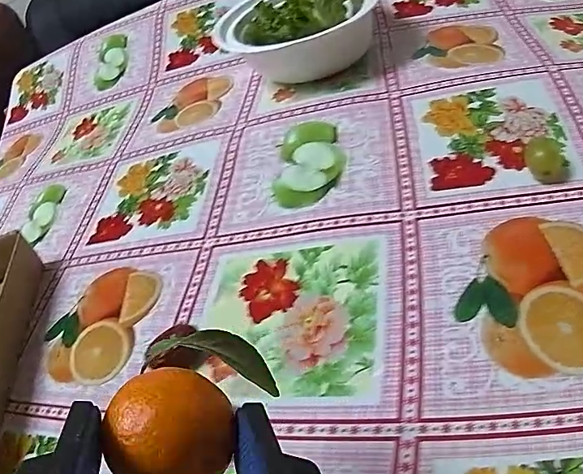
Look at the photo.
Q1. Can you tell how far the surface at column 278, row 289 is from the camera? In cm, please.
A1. 26.2 cm

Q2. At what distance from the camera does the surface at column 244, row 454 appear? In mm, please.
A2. 101 mm

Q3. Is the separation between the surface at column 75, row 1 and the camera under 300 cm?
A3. yes

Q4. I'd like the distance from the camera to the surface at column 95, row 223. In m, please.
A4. 0.368 m

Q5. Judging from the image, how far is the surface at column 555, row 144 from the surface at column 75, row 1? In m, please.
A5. 1.632 m

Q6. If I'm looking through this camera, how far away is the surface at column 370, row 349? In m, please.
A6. 0.219 m

